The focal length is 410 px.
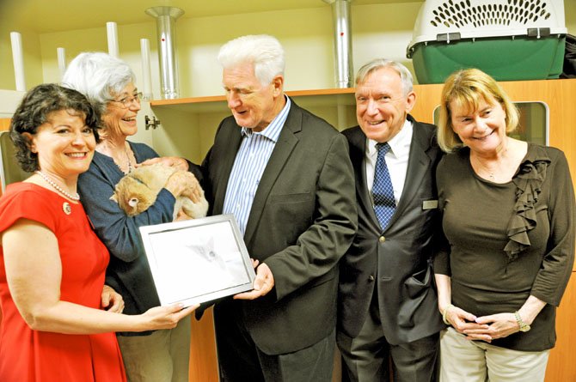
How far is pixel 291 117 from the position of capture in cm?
138

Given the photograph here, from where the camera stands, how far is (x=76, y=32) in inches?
93.5

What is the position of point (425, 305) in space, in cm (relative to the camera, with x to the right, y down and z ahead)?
(50, 41, 146)

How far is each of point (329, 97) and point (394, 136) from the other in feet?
1.47

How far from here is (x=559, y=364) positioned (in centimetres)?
176

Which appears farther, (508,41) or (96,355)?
(508,41)

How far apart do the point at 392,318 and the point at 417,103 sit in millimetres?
886

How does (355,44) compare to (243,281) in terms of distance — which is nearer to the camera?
(243,281)

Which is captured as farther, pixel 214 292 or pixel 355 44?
pixel 355 44

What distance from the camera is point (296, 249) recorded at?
1247 mm

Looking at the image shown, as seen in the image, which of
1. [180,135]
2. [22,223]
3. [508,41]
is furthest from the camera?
[180,135]

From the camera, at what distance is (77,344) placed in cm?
104

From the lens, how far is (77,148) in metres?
1.01

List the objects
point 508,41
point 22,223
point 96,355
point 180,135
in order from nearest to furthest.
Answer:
point 22,223 → point 96,355 → point 508,41 → point 180,135

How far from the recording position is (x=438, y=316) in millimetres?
1463

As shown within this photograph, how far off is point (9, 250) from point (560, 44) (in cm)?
201

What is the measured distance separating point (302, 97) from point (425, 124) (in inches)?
22.1

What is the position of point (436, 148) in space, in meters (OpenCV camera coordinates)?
(0.55, -0.16, 1.50)

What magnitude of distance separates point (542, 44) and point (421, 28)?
48 centimetres

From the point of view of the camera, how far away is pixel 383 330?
1.46m

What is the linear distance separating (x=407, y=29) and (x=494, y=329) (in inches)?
62.5

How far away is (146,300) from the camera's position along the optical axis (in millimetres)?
1221

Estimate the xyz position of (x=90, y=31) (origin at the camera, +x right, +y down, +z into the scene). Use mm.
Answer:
(-1153, -934, 2367)
